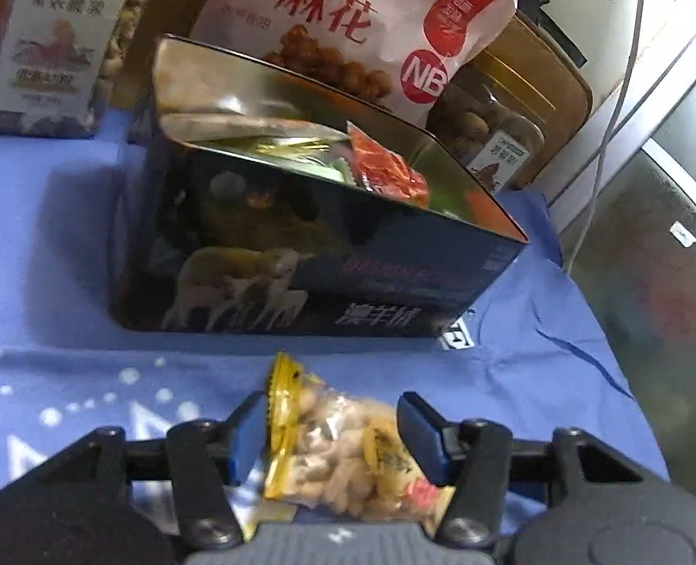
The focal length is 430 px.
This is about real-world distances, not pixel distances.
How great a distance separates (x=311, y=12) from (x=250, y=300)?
20.1cm

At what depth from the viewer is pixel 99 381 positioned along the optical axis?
12.8 cm

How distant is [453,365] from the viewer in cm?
24.7

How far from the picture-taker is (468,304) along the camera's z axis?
25.1cm

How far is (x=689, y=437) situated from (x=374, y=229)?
1.882 ft

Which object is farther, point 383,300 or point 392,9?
point 392,9

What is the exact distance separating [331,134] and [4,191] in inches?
6.50

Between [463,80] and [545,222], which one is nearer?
[463,80]

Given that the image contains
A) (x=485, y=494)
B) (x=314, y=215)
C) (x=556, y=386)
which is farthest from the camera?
(x=556, y=386)

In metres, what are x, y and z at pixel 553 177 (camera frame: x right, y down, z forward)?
(0.316, -0.163, 0.592)

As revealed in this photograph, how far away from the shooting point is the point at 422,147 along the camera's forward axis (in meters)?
0.305

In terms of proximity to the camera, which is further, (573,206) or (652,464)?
(573,206)

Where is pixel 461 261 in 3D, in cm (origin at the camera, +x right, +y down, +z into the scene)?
(5.7, -1.1, 21.0)

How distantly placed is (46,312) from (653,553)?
188mm

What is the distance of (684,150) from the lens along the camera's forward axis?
1.466 feet

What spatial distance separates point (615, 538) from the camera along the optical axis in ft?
0.161

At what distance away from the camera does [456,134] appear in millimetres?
362

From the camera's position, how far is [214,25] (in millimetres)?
245

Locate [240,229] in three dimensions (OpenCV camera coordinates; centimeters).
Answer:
(-3.6, -1.8, 14.2)

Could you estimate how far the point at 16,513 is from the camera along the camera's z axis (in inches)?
1.92

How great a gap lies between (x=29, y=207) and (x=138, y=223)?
9.0 centimetres

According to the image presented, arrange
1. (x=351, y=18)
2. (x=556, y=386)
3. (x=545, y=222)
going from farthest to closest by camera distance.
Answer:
(x=545, y=222), (x=556, y=386), (x=351, y=18)

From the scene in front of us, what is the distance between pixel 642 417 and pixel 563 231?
0.978ft
